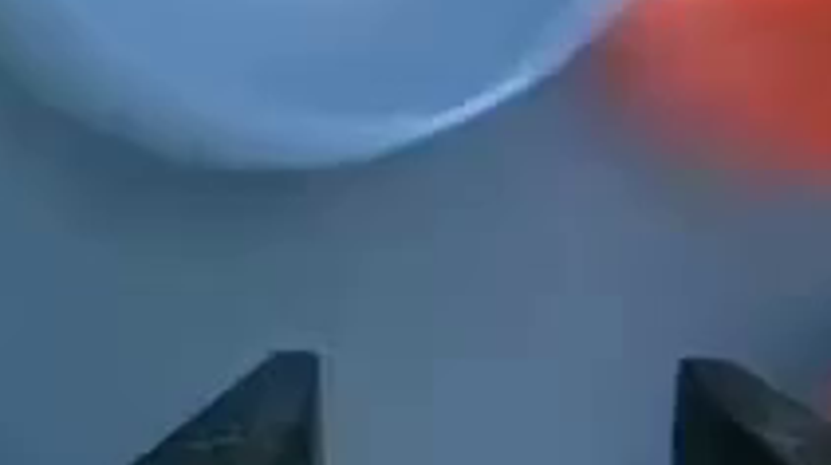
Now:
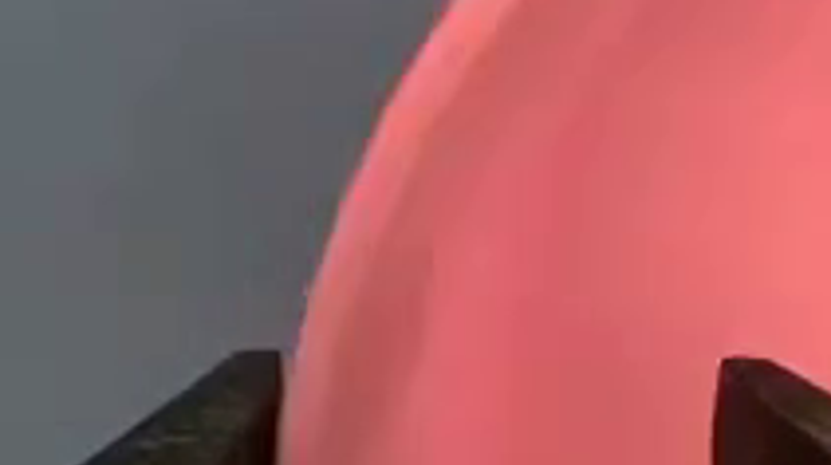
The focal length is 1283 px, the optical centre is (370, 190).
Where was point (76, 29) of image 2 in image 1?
[574, 406]
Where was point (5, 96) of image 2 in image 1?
[543, 441]
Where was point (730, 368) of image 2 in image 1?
on the gripper
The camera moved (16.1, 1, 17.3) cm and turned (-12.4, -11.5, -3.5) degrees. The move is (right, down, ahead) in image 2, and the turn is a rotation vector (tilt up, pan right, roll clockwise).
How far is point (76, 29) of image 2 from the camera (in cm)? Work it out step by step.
Same point in image 1: (574, 406)
Lens distortion: small
With the camera's turn undone = (574, 406) rotated by (12.4, 11.5, 3.5) degrees = (841, 150)
Disparity in x = 841 - 76 = 765 px
Pixels from centre = 841 - 370 = 471 px
Depth = (focal length * move right - pixels from centre * move ahead) / disparity = (1283 * 16.1 - 471 * 17.3) / 765 = (20656.3 - 8148.3) / 765 = 12508 / 765 = 16.4 cm
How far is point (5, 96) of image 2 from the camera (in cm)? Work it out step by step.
Same point in image 1: (543, 441)
Lens distortion: small
With the camera's turn undone = (543, 441) rotated by (12.4, 11.5, 3.5) degrees = (803, 183)
Disparity in x = 803 - 5 = 798 px
Pixels from centre = 803 - 370 = 433 px
Depth = (focal length * move right - pixels from centre * move ahead) / disparity = (1283 * 16.1 - 433 * 17.3) / 798 = (20656.3 - 7490.9) / 798 = 13165.4 / 798 = 16.5 cm
